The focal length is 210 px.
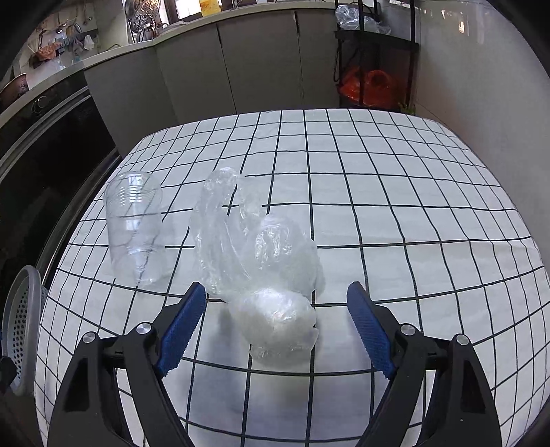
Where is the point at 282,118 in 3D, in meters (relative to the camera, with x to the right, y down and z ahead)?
(0.010, -0.196, 0.317)

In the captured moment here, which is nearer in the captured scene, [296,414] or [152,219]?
[296,414]

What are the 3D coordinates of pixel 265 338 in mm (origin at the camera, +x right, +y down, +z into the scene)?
(-6, 54, 102)

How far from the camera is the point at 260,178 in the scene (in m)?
0.224

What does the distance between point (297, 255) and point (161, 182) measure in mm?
235

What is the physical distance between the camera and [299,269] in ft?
0.395

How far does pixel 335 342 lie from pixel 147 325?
108 millimetres

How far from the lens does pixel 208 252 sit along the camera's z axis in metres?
0.137

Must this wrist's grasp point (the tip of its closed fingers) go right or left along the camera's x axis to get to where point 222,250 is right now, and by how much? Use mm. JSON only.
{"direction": "left", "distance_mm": 35}

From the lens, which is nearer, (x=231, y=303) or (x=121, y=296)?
(x=231, y=303)

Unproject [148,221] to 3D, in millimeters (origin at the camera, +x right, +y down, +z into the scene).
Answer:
(-109, -11, 157)

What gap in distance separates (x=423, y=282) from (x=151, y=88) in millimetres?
1186

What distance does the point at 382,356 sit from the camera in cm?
6.4

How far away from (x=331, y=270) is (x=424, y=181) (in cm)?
16.6

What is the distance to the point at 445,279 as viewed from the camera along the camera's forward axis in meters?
0.128

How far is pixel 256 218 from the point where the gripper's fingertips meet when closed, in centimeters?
5.0

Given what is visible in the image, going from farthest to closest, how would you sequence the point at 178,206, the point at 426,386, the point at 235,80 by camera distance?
the point at 235,80
the point at 178,206
the point at 426,386

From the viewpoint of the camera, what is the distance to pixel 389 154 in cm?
23.4

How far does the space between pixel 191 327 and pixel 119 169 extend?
401 millimetres

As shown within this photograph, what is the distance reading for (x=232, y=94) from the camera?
0.880 m

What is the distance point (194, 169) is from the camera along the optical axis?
0.857ft

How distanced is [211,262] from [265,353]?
0.227ft

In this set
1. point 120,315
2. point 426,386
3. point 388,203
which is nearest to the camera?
point 426,386

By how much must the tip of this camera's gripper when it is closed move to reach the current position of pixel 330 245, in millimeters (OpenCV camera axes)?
(42, -28, 34)

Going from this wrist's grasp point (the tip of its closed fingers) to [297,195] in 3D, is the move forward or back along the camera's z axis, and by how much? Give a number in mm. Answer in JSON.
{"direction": "forward", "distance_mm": 73}

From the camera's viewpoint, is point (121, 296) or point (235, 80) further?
point (235, 80)

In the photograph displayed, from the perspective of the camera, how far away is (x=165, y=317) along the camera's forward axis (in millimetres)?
79
